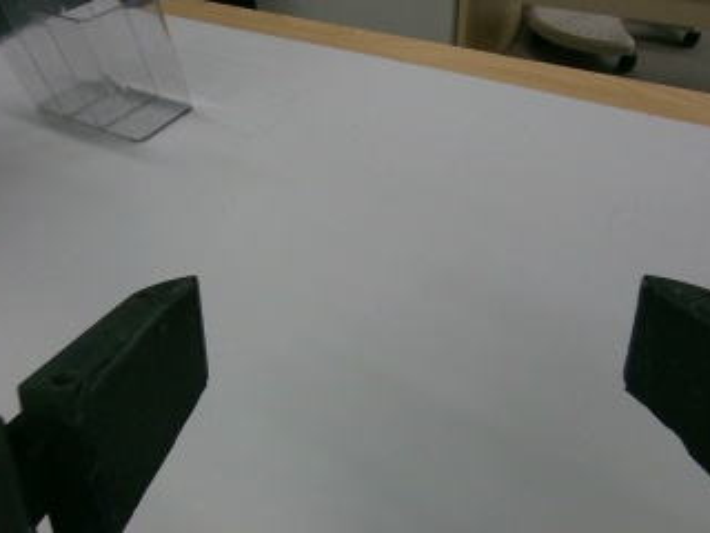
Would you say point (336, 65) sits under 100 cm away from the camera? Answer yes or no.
yes
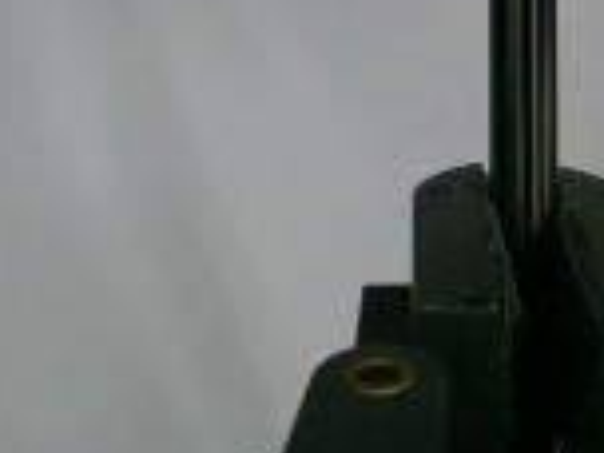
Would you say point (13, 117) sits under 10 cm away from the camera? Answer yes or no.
no
